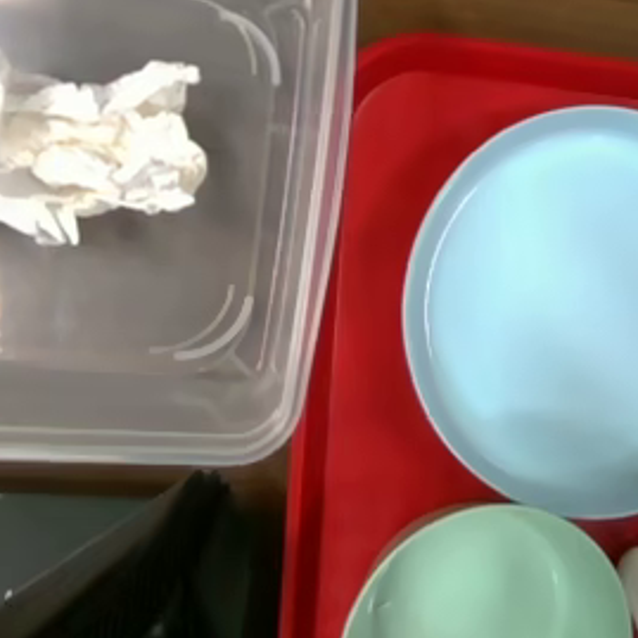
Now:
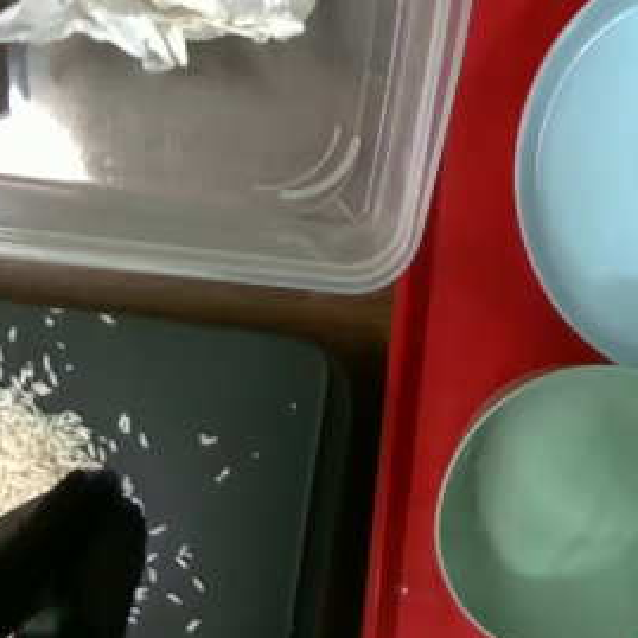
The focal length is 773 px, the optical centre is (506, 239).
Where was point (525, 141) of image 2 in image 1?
[412, 289]
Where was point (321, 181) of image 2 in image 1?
[216, 339]
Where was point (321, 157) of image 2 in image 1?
[216, 316]
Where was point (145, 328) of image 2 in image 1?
[36, 502]
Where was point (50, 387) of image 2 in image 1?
out of view
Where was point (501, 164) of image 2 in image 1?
[392, 312]
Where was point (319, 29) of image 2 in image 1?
[212, 194]
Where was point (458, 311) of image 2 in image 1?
[356, 457]
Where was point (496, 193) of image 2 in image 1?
[389, 339]
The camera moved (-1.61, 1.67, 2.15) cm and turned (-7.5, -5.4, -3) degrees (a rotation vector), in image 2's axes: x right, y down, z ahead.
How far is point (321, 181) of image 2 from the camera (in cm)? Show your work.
Same point in image 1: (216, 339)
Lens distortion: small
With the camera's turn undone = (216, 339) rotated by (7.5, 5.4, 3) degrees = (296, 223)
Shift in y = 223 − 181 = 42 px
Pixels from centre = 223 − 239 = -16 px
Depth = (focal length × move down − pixels from centre × move ahead) / shift = (773 × 1.67 − (-16) × 2.15) / 42 = (1290.91 − (-34.4)) / 42 = 1325.31 / 42 = 31.6 cm
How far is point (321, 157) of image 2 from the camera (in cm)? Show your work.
Same point in image 1: (216, 316)
Lens distortion: small
With the camera's turn undone = (216, 316) rotated by (7.5, 5.4, 3) degrees = (296, 201)
Shift in y = 201 − 157 = 44 px
Pixels from centre = 201 − 239 = -38 px
Depth = (focal length × move down − pixels from centre × move ahead) / shift = (773 × 1.67 − (-38) × 2.15) / 44 = (1290.91 − (-81.7)) / 44 = 1372.61 / 44 = 31.2 cm
